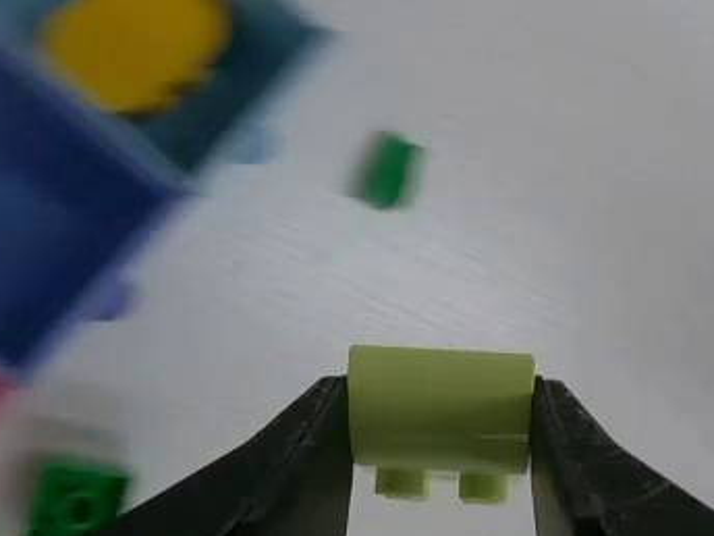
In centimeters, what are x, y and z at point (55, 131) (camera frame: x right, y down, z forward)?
(-10.6, -4.8, 30.9)

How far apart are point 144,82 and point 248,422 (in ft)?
0.455

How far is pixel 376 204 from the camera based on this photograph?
363mm

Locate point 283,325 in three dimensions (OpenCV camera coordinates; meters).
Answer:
(-0.030, 0.024, 0.348)

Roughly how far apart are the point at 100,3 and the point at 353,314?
0.154 meters

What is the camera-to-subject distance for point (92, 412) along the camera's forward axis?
321 mm

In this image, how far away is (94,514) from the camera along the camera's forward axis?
0.302m

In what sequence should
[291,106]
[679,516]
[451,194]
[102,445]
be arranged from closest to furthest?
1. [679,516]
2. [102,445]
3. [291,106]
4. [451,194]

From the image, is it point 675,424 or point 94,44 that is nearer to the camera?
point 94,44

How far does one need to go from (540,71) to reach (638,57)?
64mm

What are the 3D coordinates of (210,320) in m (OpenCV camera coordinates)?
(-0.058, 0.022, 0.338)

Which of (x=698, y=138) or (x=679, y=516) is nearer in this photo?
(x=679, y=516)

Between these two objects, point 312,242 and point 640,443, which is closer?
point 312,242

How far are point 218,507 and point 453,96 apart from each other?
0.314 meters

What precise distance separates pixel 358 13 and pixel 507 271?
0.135m

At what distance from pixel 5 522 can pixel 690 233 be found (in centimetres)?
35.1

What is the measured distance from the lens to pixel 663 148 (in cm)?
42.4

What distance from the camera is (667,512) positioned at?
79 millimetres

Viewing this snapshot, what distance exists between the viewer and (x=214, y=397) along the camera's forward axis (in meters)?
0.337

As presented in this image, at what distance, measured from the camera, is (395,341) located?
1.204 feet

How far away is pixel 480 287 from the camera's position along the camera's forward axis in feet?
1.252

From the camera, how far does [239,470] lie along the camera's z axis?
101 mm

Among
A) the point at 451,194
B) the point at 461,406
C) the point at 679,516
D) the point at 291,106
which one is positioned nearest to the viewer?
the point at 679,516
